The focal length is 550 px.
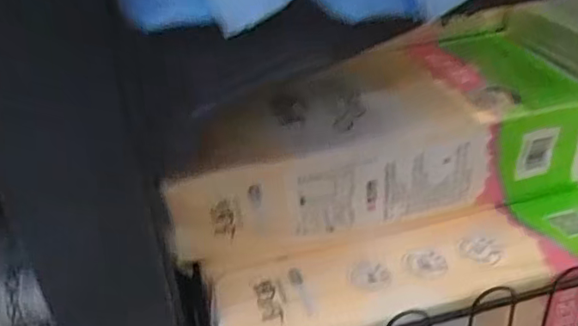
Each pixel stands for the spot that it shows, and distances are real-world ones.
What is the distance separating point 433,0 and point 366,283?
24.1 cm

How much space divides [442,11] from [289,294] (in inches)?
9.73

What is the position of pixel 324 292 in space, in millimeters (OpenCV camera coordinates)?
(28, 105, 451)

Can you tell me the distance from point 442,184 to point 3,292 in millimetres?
379

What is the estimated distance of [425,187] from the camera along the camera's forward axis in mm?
475

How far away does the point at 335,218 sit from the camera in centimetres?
46.8

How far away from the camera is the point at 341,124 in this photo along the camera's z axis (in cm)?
46.6

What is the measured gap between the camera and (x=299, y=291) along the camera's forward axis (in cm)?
45.0

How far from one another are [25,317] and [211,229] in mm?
180

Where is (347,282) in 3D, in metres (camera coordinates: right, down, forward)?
(0.048, 0.098, 0.460)

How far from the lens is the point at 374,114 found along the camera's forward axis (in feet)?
1.554

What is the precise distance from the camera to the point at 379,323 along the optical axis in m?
0.428

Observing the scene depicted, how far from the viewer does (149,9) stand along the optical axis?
0.289 metres

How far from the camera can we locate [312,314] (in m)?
0.432

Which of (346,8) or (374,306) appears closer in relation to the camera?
(346,8)

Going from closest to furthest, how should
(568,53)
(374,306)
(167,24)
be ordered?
(167,24)
(374,306)
(568,53)

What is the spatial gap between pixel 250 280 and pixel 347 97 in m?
0.181

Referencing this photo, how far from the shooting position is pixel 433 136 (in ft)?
1.472

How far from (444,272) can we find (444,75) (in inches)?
7.25

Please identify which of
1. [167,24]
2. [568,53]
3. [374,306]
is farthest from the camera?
[568,53]

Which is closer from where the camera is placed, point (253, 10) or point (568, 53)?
point (253, 10)

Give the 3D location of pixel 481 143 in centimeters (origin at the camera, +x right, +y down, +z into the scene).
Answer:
(15.9, -1.6, 46.8)
